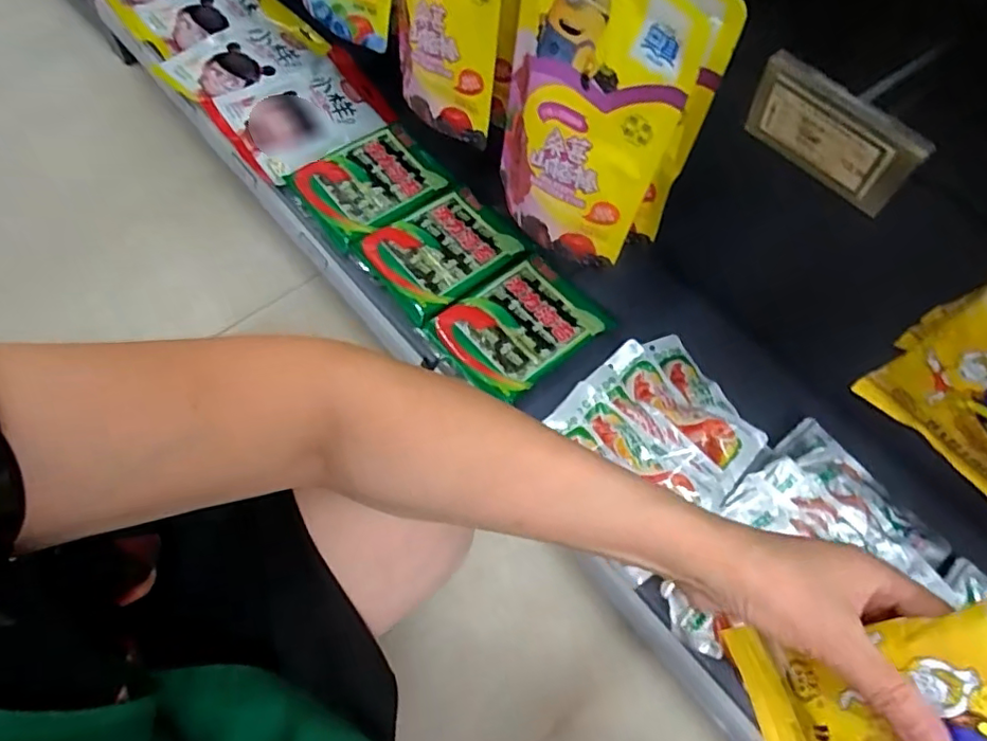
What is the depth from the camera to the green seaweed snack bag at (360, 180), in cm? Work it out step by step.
Opposite edges: (315, 217), (427, 152)
Physical span across the line of sight ≈ 16.6 cm
Apparent span = √((427 − 315)² + (217 − 152)²) = 129 px
Focal length ≈ 610 px
Distance = focal length × physical span / apparent span = 610 × 16.6 / 129 = 78.5 cm
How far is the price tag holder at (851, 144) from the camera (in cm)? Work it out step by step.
Opposite edges: (759, 81), (904, 182)
Physical span across the line of sight ≈ 8.6 cm
Apparent span = √((904 − 759)² + (182 − 81)²) = 177 px
Distance = focal length × physical span / apparent span = 610 × 8.6 / 177 = 29.6 cm
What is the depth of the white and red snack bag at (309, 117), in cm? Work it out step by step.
Opposite edges: (233, 147), (362, 73)
Physical span across the line of sight ≈ 20.3 cm
Apparent span = √((362 − 233)² + (147 − 73)²) = 149 px
Distance = focal length × physical span / apparent span = 610 × 20.3 / 149 = 83.1 cm
